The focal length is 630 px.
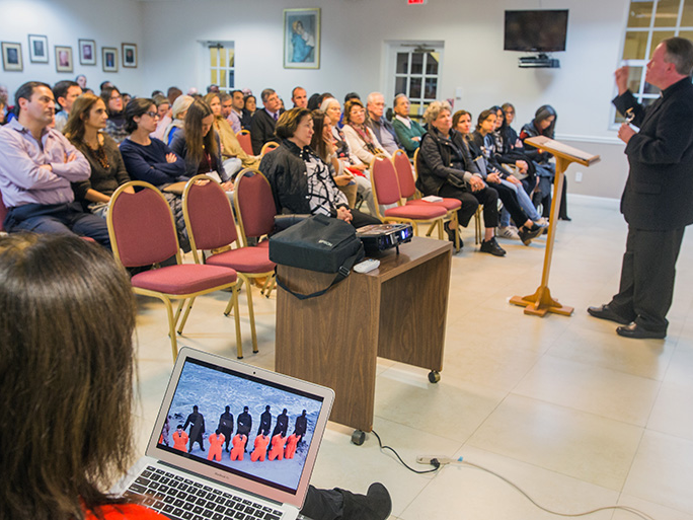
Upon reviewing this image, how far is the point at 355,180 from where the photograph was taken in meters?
5.44

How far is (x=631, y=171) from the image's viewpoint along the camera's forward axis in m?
3.64

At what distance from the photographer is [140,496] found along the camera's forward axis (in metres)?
0.83

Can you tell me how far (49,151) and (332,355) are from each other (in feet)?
7.05

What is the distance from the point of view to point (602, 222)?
7.15 metres

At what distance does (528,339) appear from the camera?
11.9 ft

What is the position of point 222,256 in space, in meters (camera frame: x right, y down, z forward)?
(-0.66, -0.02, 3.35)

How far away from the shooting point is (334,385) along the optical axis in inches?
97.6

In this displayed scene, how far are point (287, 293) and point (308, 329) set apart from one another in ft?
0.55

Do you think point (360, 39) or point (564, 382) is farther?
point (360, 39)

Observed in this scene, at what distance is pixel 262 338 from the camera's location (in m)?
3.47

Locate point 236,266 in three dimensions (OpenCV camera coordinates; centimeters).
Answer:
(-57, 3, 324)

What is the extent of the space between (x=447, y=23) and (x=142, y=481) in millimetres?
8892

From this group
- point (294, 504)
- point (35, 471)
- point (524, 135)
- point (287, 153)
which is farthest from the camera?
point (524, 135)

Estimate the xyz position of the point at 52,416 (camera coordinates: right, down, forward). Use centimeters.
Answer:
(-32, 17, 68)

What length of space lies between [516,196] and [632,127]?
79.4 inches

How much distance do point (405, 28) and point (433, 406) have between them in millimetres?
7883

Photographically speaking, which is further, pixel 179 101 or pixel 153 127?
pixel 179 101

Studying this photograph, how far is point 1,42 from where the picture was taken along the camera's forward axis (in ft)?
31.9

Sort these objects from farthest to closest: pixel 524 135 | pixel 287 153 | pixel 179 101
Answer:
pixel 524 135 > pixel 179 101 > pixel 287 153

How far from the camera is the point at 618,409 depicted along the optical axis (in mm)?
2845

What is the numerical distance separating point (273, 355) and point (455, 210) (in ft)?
8.91

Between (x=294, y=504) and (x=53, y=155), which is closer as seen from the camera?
(x=294, y=504)
